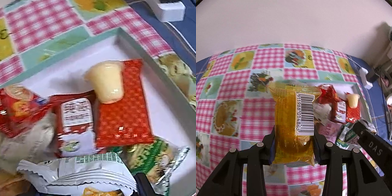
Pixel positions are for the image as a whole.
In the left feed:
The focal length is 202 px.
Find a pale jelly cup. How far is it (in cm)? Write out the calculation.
Location: (106, 81)
Edges: (103, 61), (104, 103)
Size in the image = sqrt((104 - 103)^2 + (103 - 61)^2) = 42 px
Actual size ≈ 4.5 cm
Depth = focal length * actual size / size in the image = 202 * 4.5 / 42 = 21.6 cm
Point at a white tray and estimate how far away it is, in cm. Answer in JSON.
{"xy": [183, 122], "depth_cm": 22.2}
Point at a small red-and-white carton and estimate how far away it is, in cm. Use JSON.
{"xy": [75, 122], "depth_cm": 21.8}
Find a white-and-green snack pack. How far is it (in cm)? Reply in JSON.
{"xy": [85, 187], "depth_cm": 9.4}
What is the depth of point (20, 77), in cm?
25.8
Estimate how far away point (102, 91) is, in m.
0.213
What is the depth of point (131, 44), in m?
0.257
